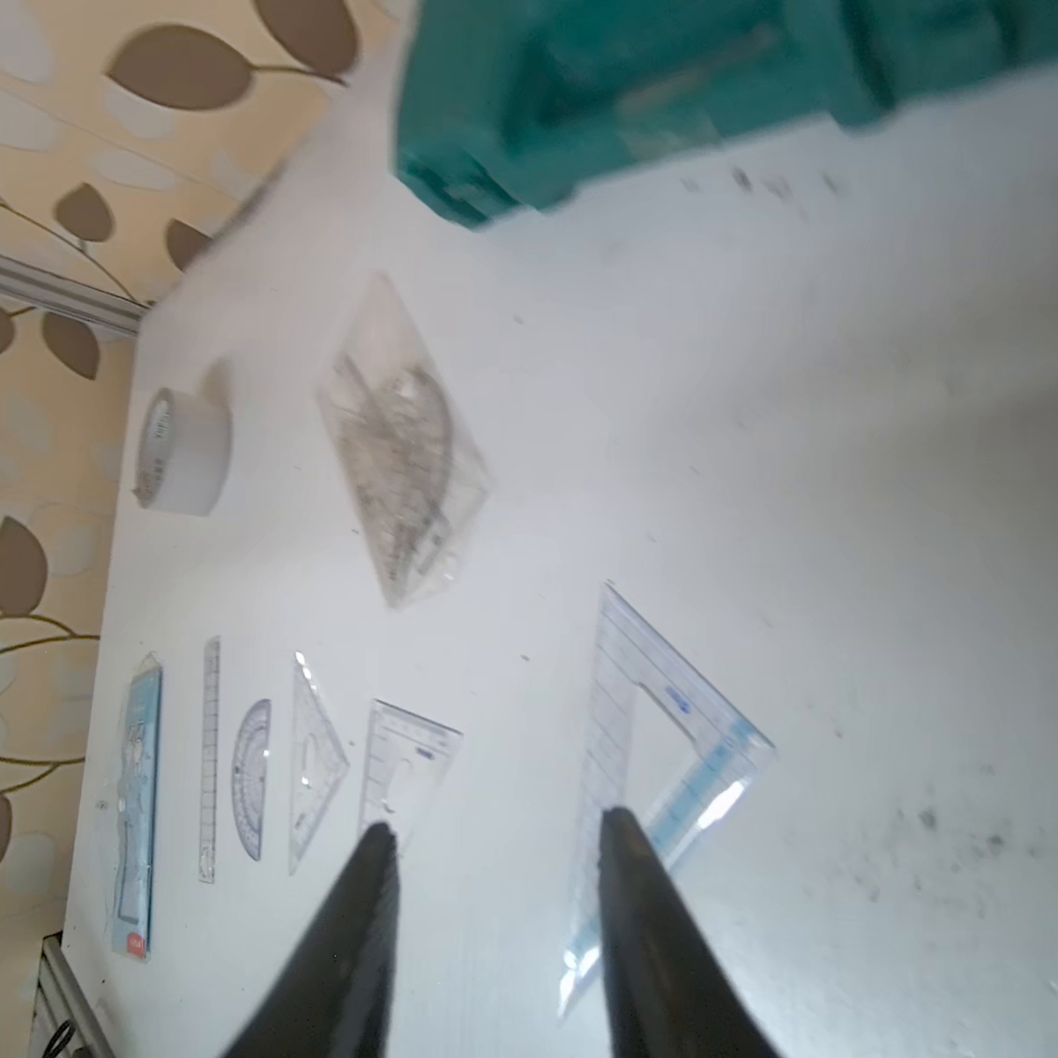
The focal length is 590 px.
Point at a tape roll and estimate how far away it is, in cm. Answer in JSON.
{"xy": [185, 428], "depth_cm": 47.2}
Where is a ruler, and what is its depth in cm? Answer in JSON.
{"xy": [209, 670], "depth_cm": 45.8}
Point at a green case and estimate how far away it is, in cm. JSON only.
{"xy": [550, 93], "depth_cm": 22.4}
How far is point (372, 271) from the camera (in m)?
0.357
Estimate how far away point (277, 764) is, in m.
0.363
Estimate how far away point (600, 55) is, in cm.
20.3
